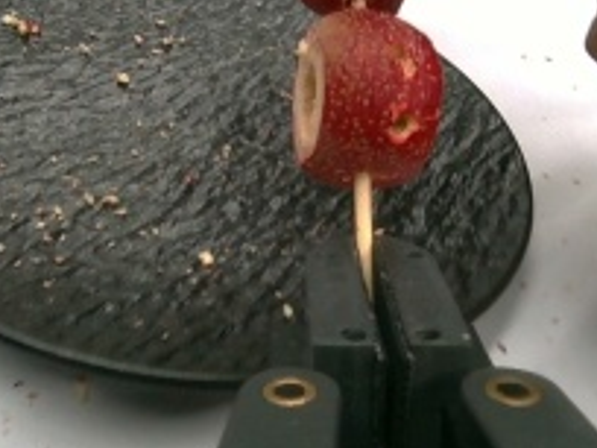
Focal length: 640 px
Question: How far does the spot at <159, 226> lie from the point of view of this shot in m?
Answer: About 0.179 metres

Question: Which of the spot at <501, 24> and the spot at <139, 7> is at the front, depth-wise?
Answer: The spot at <139, 7>

Question: closer to camera: the spot at <282, 232> or the spot at <317, 303>?
Answer: The spot at <317, 303>

Question: From where this photo was taken, how far away is the spot at <575, 177> in m?
Answer: About 0.259 metres

Question: Depth estimate for the spot at <478, 238>, please. Answer in m.
Answer: About 0.189 metres

Question: How far from the spot at <282, 232> is the spot at <501, 24> in m?
Answer: About 0.234 metres

Question: What's the length of the vector from the spot at <575, 177> to the spot at <139, 7> in m?
Answer: About 0.188 metres

Question: If I drew a straight line from the spot at <317, 303> to the spot at <159, 226>, how long would it be in m?
Answer: About 0.102 metres

